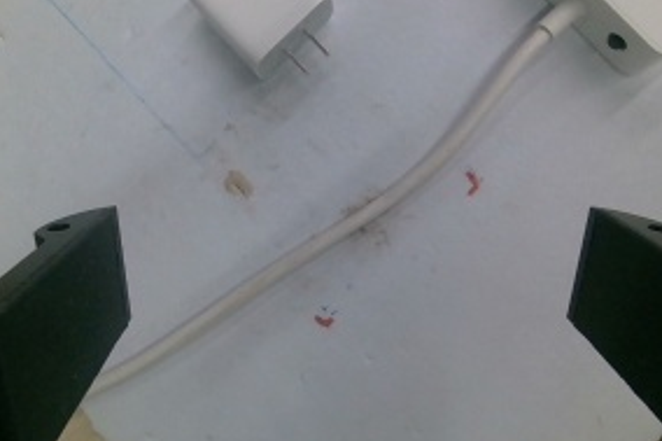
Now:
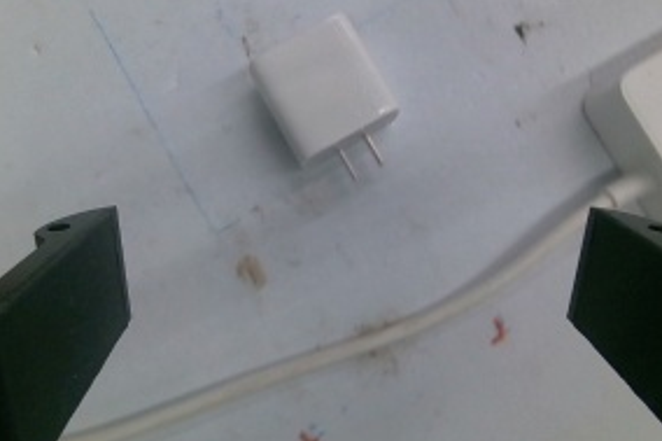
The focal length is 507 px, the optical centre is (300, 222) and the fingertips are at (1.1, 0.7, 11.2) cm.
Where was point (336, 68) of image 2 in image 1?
out of view
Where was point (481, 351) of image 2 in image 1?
[460, 204]
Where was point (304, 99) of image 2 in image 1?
[242, 11]
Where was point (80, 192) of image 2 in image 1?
[70, 152]
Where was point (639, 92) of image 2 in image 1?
out of view
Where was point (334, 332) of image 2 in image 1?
[324, 219]
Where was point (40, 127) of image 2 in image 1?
[22, 103]
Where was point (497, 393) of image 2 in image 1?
[484, 238]
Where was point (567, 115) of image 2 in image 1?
out of view
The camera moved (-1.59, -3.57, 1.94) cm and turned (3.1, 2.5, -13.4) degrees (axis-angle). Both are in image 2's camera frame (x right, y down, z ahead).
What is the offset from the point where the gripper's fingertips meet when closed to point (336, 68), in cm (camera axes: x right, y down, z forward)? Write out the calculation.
In image 1: out of view, so can't triangulate
Estimated depth ≈ 20.8 cm
Right of the camera = (x - centre x) × depth / focal length = (336 - 300) × 20.8 / 507 = 1.5 cm
Down from the camera = (y - centre y) × depth / focal length = (68 - 222) × 20.8 / 507 = -6.3 cm
Offset = (right, down, depth) - fingertips = (1.5, -6.3, 20.8) - (1.1, 0.7, 11.2) = (0.4, -7.0, 9.6) cm
If I closed now, would that point be between the fingertips? no
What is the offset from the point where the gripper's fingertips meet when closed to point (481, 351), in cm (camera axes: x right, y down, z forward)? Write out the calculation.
In image 1: (460, 204)
Lens distortion: small
With the camera's turn undone = (460, 204) rotated by (-3.1, -2.5, 13.4) degrees = (433, 266)
Parallax in y = 266 - 351 = -85 px
Pixels from centre = 266 - 222 = 44 px
Depth = (focal length × move down - pixels from centre × move ahead) / parallax = (507 × (-3.57) - 44 × 1.94) / (-85) = (-1809.99 - 85.36) / (-85) = -1895.35 / (-85) = 22.3 cm
Right of the camera = (x - centre x) × depth / focal length = (481 - 300) × 22.3 / 507 = 8.0 cm
Down from the camera = (y - centre y) × depth / focal length = (351 - 222) × 22.3 / 507 = 5.7 cm
Offset = (right, down, depth) - fingertips = (8.0, 5.7, 22.3) - (1.1, 0.7, 11.2) = (6.9, 5.0, 11.1) cm
If I closed now, would that point be between the fingertips? no
